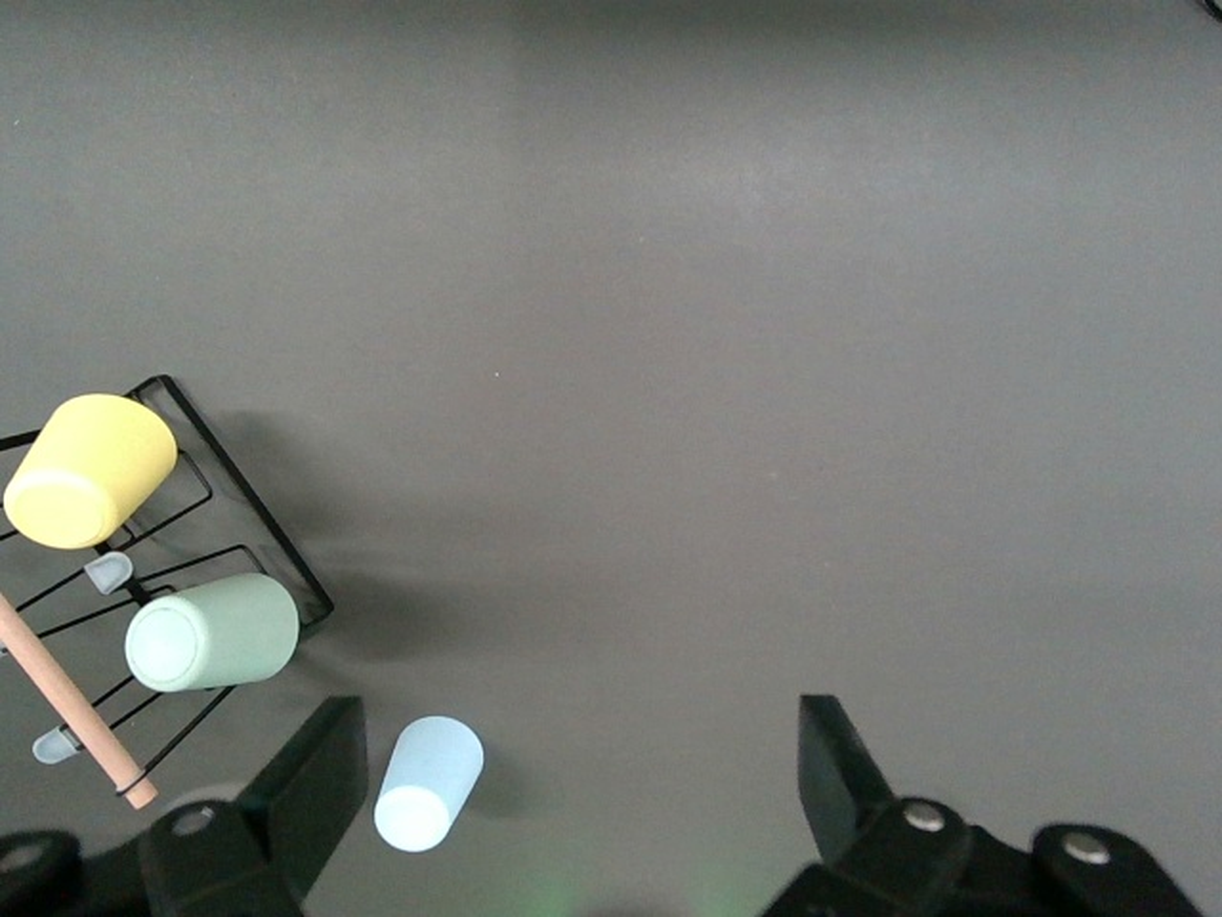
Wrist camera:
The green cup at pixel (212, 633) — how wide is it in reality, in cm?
6.5 cm.
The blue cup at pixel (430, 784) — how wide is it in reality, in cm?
6.8 cm.
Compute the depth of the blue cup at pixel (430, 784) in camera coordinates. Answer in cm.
55.8 cm.
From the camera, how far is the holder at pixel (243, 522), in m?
0.591 m.
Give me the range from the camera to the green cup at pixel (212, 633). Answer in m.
0.446 m.
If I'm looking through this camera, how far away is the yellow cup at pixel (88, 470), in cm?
43.0 cm.
